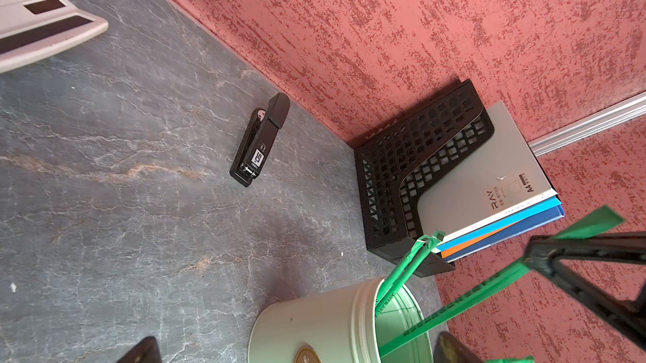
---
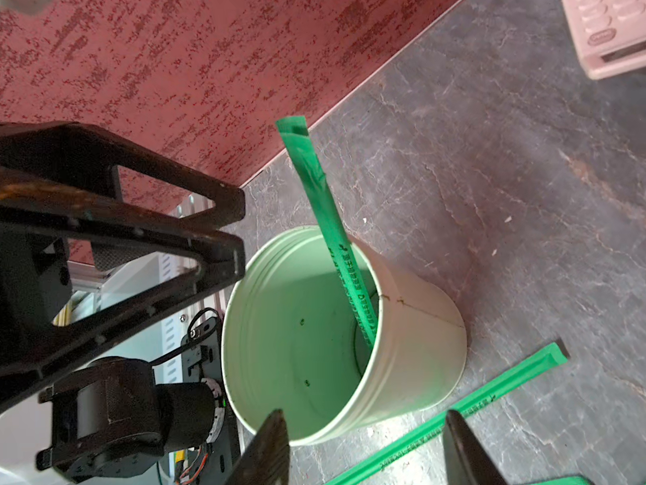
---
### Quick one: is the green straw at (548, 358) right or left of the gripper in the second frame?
right

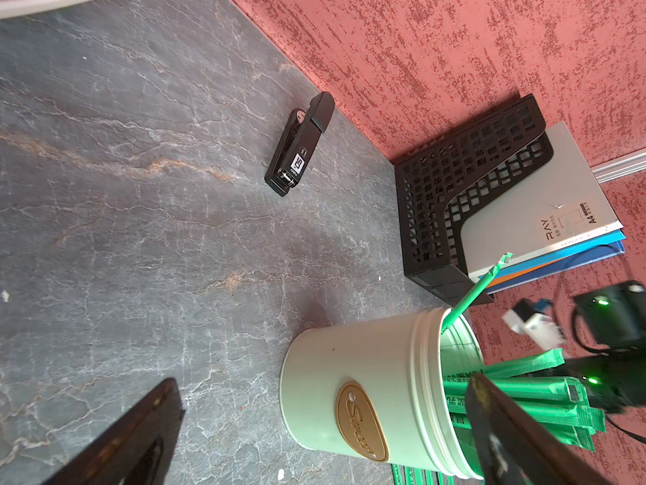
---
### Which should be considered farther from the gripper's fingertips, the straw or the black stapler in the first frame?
black stapler

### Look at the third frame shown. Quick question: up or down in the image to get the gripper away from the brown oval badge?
up

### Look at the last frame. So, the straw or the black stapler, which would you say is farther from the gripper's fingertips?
black stapler

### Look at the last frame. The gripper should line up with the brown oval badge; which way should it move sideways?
right

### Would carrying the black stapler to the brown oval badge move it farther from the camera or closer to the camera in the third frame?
closer

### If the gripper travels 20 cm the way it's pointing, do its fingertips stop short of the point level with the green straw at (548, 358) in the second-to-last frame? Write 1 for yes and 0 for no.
0

